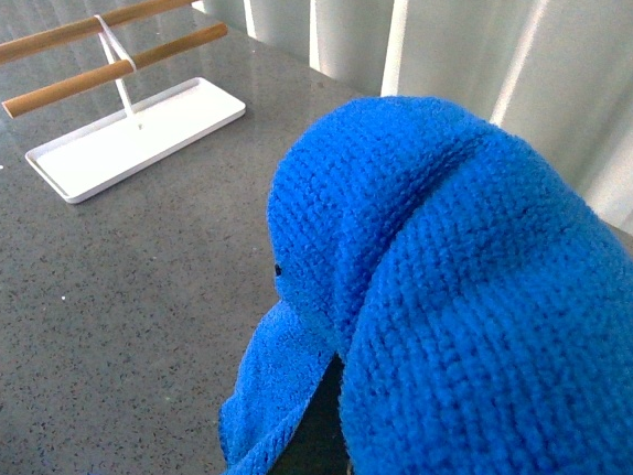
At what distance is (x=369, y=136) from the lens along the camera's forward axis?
0.237 feet

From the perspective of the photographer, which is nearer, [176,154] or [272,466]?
[272,466]

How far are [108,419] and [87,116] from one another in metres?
0.42

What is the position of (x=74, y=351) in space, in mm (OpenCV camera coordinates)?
(-197, 93, 361)

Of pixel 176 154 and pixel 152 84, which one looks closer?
pixel 176 154

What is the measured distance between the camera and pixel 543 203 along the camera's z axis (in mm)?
65

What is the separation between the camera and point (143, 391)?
339 millimetres

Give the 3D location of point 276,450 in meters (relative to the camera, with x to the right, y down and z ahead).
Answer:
(-0.007, 0.037, 0.075)

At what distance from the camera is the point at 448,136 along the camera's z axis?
2.67 inches

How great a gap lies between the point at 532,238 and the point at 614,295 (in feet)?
0.04

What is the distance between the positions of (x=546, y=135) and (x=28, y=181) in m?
0.58

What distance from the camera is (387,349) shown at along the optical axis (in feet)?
0.20

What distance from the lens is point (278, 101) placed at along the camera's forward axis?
61.5 cm

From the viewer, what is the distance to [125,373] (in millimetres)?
349

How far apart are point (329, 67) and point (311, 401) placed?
26.07 inches

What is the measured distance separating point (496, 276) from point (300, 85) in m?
0.63

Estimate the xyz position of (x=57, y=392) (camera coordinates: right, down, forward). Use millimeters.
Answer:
(-198, 119, 339)

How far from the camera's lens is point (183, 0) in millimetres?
506

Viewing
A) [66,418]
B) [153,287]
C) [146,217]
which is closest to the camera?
[66,418]

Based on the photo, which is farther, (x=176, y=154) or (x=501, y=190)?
(x=176, y=154)

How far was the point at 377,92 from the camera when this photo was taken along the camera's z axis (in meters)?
0.65

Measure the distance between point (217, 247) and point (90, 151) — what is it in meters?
0.23

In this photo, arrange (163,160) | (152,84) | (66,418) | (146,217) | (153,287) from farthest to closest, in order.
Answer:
(152,84)
(163,160)
(146,217)
(153,287)
(66,418)
